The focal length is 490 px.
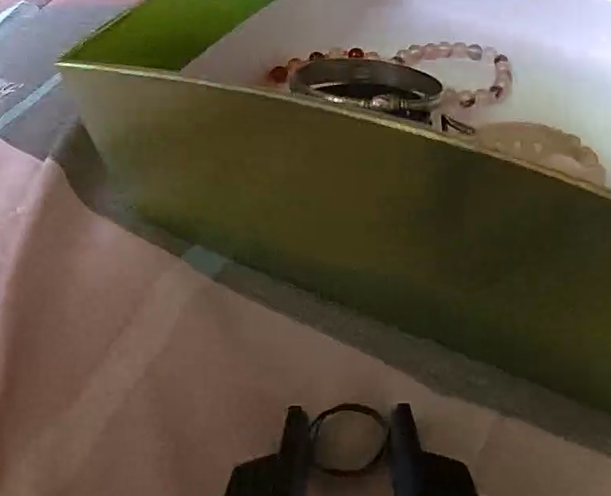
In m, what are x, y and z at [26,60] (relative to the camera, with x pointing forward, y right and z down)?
(0.315, -0.216, -0.149)

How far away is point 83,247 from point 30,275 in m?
0.025

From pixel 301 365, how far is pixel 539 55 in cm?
20.2

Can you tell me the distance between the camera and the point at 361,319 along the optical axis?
0.469 ft

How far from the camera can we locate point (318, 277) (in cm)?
14.1

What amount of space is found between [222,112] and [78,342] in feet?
0.314

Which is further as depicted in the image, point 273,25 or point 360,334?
point 273,25

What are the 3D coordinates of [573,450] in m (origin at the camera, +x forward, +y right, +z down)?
(0.108, 0.070, 0.053)

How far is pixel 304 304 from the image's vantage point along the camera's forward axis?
0.149 metres

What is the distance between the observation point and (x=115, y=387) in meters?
0.139

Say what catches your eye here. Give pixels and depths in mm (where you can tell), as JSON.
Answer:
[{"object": "striped bedsheet", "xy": [40, 336], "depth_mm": 155}, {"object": "green box", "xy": [519, 255], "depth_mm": 90}, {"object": "small dark ring", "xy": [348, 441]}, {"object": "metal bangle", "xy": [368, 84]}]

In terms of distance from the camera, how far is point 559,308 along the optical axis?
0.309ft

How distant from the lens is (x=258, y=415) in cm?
12.9

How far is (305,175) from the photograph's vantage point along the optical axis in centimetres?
10.8

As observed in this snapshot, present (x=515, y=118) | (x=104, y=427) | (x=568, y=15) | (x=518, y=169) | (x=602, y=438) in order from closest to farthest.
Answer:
(x=518, y=169)
(x=602, y=438)
(x=104, y=427)
(x=515, y=118)
(x=568, y=15)

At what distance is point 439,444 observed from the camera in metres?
0.116

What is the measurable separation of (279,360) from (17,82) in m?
0.294
